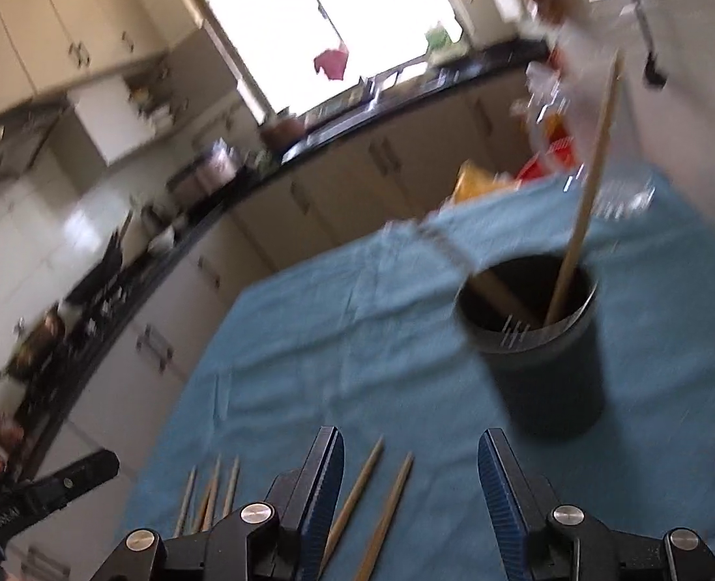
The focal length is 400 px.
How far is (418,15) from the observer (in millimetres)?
1572

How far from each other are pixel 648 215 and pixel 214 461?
0.533 m

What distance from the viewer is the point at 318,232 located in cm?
170.7

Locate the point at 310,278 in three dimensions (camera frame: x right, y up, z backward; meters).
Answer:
(-0.073, 0.019, -0.618)

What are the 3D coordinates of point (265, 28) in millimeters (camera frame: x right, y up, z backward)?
(-528, 1399, -1761)

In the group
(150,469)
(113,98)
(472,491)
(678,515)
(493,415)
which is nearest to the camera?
(678,515)

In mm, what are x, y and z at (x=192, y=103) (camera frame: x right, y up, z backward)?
(-951, 1068, -1954)

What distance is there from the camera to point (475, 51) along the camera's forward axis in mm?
1513

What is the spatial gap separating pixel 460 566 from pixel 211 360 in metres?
0.492

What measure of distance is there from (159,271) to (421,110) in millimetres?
1079

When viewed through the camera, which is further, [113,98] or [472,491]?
[113,98]

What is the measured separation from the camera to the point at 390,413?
0.317 m

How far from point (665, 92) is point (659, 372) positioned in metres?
0.520

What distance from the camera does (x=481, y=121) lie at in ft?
4.216

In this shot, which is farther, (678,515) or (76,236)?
(76,236)

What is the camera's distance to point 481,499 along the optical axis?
0.709 ft

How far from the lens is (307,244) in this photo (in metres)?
1.753

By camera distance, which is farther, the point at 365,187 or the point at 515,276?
the point at 365,187

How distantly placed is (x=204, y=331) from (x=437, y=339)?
4.000ft

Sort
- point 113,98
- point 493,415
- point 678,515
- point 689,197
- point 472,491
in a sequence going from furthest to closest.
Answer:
point 113,98 > point 689,197 > point 493,415 > point 472,491 > point 678,515

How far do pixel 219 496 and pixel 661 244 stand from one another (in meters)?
0.491

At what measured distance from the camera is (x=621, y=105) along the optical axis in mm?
297

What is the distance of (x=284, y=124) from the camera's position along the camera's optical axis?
70.75 inches
